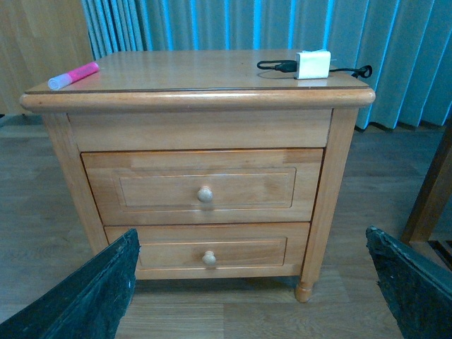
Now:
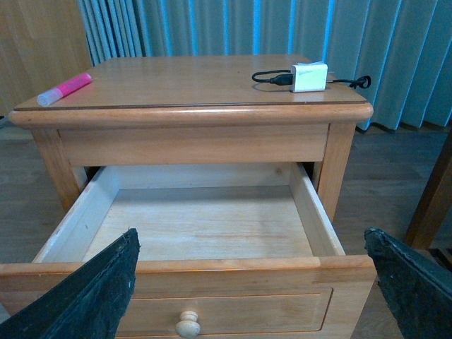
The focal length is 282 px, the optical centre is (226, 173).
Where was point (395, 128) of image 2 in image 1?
[393, 127]
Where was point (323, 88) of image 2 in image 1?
[326, 76]
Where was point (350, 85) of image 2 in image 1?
[352, 74]
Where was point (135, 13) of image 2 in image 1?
[136, 11]
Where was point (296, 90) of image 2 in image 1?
[300, 77]
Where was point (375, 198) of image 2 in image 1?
[374, 193]
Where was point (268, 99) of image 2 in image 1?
[273, 84]
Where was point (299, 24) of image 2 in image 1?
[298, 23]
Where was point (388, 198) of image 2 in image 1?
[387, 194]
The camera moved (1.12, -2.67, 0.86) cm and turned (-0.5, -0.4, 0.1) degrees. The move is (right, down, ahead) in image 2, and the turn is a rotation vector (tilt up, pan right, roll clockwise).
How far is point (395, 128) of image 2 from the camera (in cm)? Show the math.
Same point in image 1: (393, 127)
Lens distortion: small
With the camera's turn undone = (393, 127) rotated by (0.5, 0.4, -0.1) degrees = (396, 124)
Disparity in y = 124 - 128 = -4 px, too small to triangulate
Estimated depth: about 166.7 cm
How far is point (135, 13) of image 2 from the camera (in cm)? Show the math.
Same point in image 1: (136, 11)
Lens distortion: small
With the camera's turn undone = (136, 11) rotated by (0.5, 0.4, -0.1) degrees = (137, 8)
Disparity in y = 8 - 13 = -5 px, too small to triangulate
Estimated depth: about 124.2 cm
